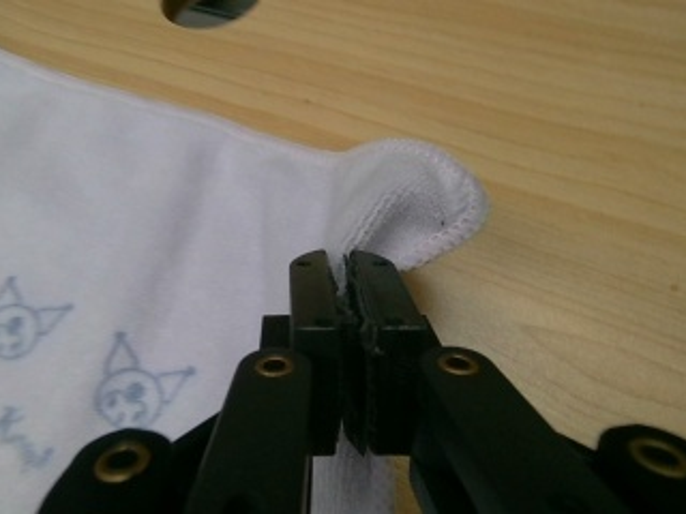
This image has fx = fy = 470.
the spot at pixel (344, 223) depth - 13.4 centimetres
sensor-to-spot at pixel (436, 309) distance - 14.8 centimetres
the spot at pixel (382, 206) distance to camera - 12.2 centimetres
3D dist the spot at pixel (436, 309) to the spot at pixel (344, 223) - 4.1 centimetres
measured depth of the spot at pixel (586, 215) - 16.2 centimetres
the spot at pixel (88, 437) distance from lens - 11.8 centimetres
camera-to-spot at pixel (605, 46) distance - 19.6 centimetres
the spot at pixel (489, 50) observed depth - 19.7 centimetres
